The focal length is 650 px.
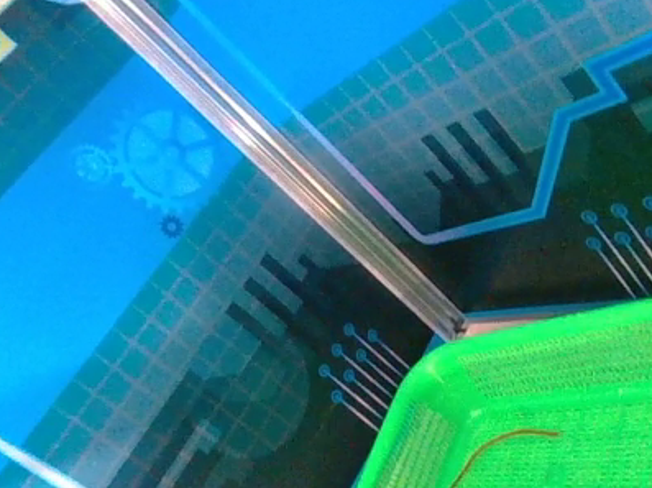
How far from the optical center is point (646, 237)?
69.0cm

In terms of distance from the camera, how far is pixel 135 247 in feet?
2.643

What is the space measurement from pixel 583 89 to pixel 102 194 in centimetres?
55.2

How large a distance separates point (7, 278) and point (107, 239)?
0.123m

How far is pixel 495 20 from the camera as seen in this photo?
0.594 metres

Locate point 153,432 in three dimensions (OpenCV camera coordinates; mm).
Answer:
(-214, 234, 777)

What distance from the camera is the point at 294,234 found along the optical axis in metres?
0.927

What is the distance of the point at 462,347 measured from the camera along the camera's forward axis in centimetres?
76.2

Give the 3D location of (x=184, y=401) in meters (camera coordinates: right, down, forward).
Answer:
(-0.180, 0.201, 0.805)

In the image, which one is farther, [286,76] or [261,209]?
[261,209]

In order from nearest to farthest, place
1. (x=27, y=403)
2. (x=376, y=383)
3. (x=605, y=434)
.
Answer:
(x=605, y=434), (x=27, y=403), (x=376, y=383)

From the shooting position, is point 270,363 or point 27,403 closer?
point 27,403

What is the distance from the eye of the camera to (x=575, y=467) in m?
0.636

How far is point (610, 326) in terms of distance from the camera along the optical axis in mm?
623

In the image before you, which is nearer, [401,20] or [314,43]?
[401,20]

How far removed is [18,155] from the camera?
75.2 centimetres

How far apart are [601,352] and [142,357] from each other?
0.528 metres

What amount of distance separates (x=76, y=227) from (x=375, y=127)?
379 millimetres

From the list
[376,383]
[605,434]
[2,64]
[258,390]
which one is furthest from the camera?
[376,383]

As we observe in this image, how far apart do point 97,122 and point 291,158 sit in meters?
0.259

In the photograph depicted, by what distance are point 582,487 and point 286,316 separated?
1.444ft

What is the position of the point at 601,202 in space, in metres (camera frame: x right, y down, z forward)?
(0.292, -0.043, 0.687)

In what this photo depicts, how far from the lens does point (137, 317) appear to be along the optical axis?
2.598ft
